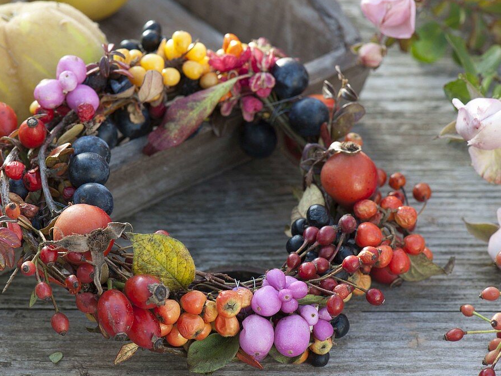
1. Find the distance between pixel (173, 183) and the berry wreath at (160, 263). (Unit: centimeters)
The real-world distance between pixel (173, 183) and the berry wreath at (160, 263) is approximately 13.8 cm.
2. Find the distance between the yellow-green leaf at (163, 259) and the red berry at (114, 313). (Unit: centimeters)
The real-world distance between the yellow-green leaf at (163, 259) and the red berry at (114, 313) is approximately 3.7 cm.
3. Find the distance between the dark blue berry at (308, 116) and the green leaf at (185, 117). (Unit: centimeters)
The real-world distance between the dark blue berry at (308, 116) and the green leaf at (185, 117) is approximately 6.6 cm.
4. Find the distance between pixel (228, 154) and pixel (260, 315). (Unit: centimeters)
The real-world distance between pixel (228, 154) and pixel (260, 315) is approximately 15.9 cm.
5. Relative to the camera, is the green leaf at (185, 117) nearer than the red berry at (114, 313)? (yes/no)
No
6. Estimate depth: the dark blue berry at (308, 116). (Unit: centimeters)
Along the camera's viewing axis, the dark blue berry at (308, 116) is 55.0 cm out.
